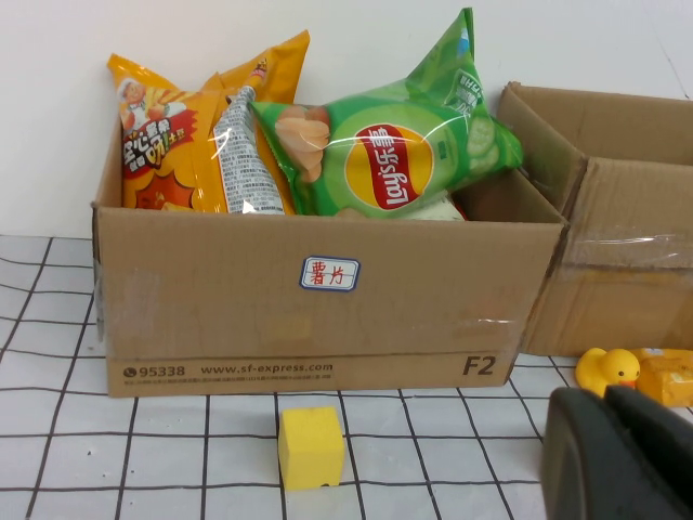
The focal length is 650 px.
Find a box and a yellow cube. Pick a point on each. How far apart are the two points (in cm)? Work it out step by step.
Box: pixel (641, 275), depth ≈ 51.8 cm
Yellow cube: pixel (311, 443), depth ≈ 39.6 cm
Offset in the image plane ≈ 27.3 cm
Depth offset = 51.8 − 39.6 = 12.2 cm
Straight-line distance = √(offset in the image plane² + depth offset²) = √(27.3² + 12.2²) = 29.9 cm
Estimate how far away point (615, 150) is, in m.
0.651
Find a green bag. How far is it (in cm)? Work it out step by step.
Location: (376, 152)
Opposite edges: (287, 175), (481, 92)
Apparent span = √((481 − 287)² + (175 − 92)²) = 211 px
Actual span ≈ 15.0 cm
Distance from the camera = focal length × actual span / apparent span = 650 × 15.0 / 211 = 46.2 cm
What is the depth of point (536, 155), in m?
0.531
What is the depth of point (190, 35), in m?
0.538
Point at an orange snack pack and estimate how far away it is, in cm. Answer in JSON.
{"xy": [171, 170], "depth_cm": 44.2}
